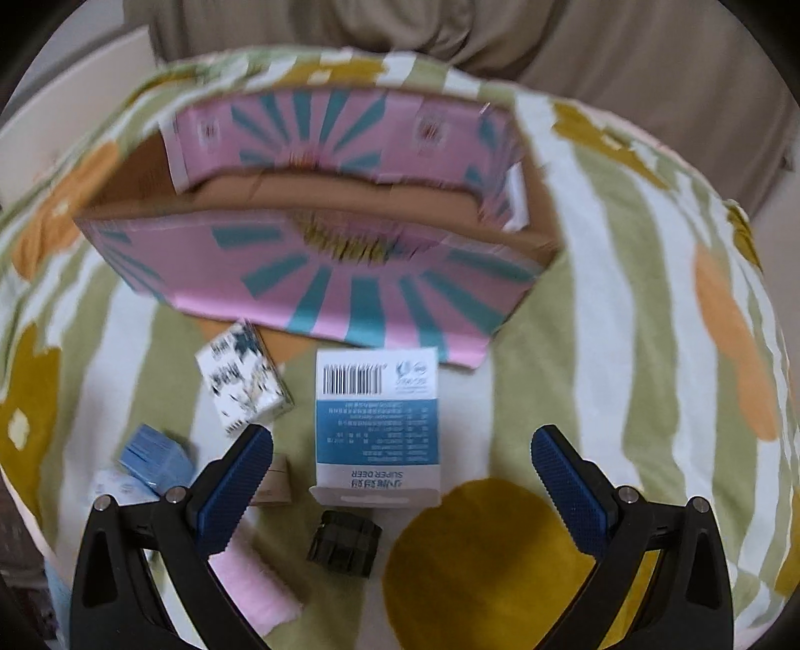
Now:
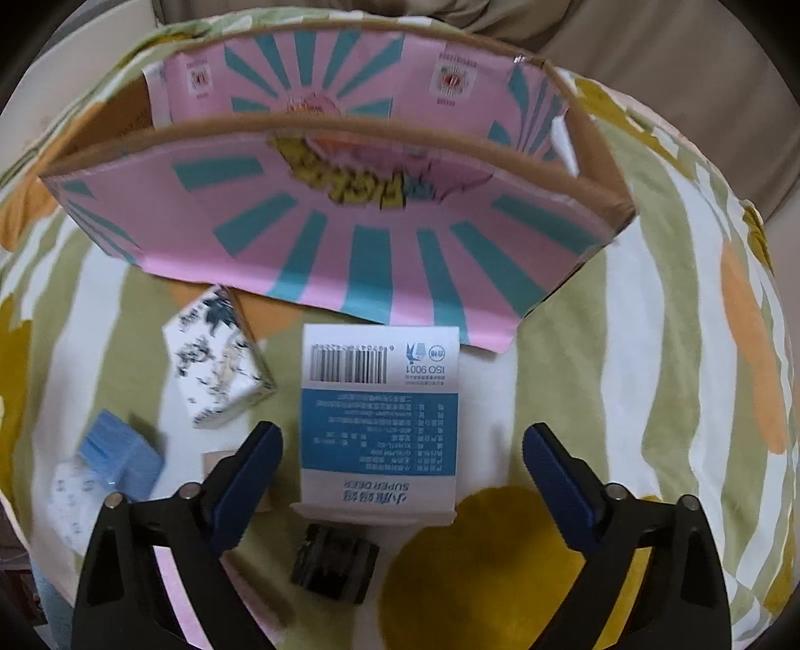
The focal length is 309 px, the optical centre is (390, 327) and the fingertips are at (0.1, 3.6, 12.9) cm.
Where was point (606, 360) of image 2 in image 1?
[578, 368]
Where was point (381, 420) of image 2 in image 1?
[378, 422]
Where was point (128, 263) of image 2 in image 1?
[156, 299]
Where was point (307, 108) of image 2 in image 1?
[306, 161]
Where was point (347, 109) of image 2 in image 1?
[342, 161]
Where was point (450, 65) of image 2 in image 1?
[428, 118]
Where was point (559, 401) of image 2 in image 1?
[534, 406]
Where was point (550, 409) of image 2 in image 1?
[526, 413]
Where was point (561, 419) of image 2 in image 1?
[536, 420]
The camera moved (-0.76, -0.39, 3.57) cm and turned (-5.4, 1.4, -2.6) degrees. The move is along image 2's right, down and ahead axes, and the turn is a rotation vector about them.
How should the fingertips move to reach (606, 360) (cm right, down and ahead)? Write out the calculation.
Match in image 1: (578, 368)
Lens distortion: too large to triangulate
Depth ≈ 15.0 cm
Right of the camera ≈ 12.9 cm
Down from the camera ≈ 1.9 cm
From the fingertips = (right, down, depth) - fingertips = (12.9, 1.9, 15.0) - (0.1, 3.6, 12.9) = (12.8, -1.7, 2.1) cm
Would closing now pinch that exact spot? no
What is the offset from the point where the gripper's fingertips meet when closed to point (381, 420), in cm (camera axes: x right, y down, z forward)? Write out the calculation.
Match in image 1: (378, 422)
Lens distortion: small
Corrected for the turn = (378, 422) rotated by (5.4, -1.4, 2.6) degrees = (367, 390)
Shift in y = 390 - 420 = -30 px
Pixels from centre = 390 - 327 = 63 px
Depth = (focal length * move down - pixels from centre * move ahead) / shift = (309 * (-0.39) - 63 * 3.57) / (-30) = (-120.51 - 224.91) / (-30) = -345.42 / (-30) = 11.5 cm
Right of the camera = (x - centre x) * depth / focal length = (381 - 390) * 11.5 / 309 = -0.3 cm
Down from the camera = (y - centre y) * depth / focal length = (420 - 327) * 11.5 / 309 = 3.5 cm
From the fingertips = (right, down, depth) - fingertips = (-0.3, 3.5, 11.5) - (0.1, 3.6, 12.9) = (-0.4, -0.1, -1.4) cm
Would closing now pinch that exact spot? yes
